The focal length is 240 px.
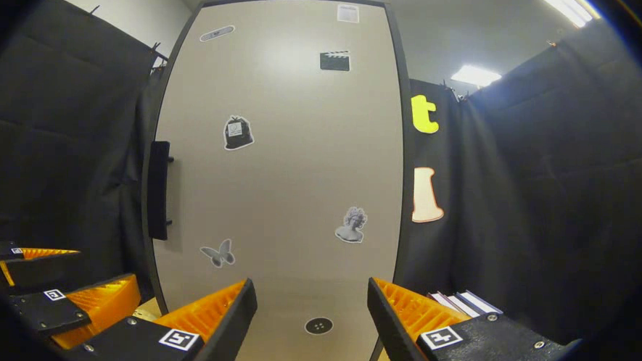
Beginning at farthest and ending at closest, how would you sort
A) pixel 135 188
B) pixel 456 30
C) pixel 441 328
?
pixel 456 30, pixel 135 188, pixel 441 328

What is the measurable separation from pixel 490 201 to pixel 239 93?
1.01 meters

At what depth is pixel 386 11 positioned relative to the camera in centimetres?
31.6

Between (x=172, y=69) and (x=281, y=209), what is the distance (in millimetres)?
334

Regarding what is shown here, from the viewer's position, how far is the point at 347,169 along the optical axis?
305mm

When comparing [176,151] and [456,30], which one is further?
[456,30]

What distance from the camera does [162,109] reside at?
296 mm

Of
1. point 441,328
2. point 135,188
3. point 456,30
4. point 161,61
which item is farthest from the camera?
point 456,30

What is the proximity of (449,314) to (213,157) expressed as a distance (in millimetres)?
324

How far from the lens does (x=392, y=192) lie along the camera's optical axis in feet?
1.01

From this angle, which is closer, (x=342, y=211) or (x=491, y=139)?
(x=342, y=211)

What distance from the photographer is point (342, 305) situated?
304 millimetres

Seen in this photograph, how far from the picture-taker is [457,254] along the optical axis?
877 mm

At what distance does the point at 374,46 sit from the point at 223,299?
0.41 meters

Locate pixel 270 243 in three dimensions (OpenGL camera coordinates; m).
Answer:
(-0.068, -0.098, -0.300)

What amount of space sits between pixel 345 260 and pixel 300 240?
0.232ft

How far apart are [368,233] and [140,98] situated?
1.35 metres

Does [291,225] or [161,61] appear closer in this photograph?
[291,225]

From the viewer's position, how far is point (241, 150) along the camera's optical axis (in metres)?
0.30

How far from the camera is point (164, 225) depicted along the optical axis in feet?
0.89

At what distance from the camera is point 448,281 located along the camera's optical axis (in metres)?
0.88

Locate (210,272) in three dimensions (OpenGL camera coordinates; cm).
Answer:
(-16.3, -15.7, -29.3)

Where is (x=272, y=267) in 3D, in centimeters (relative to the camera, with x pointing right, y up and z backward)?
(-6.7, -13.9, -29.9)
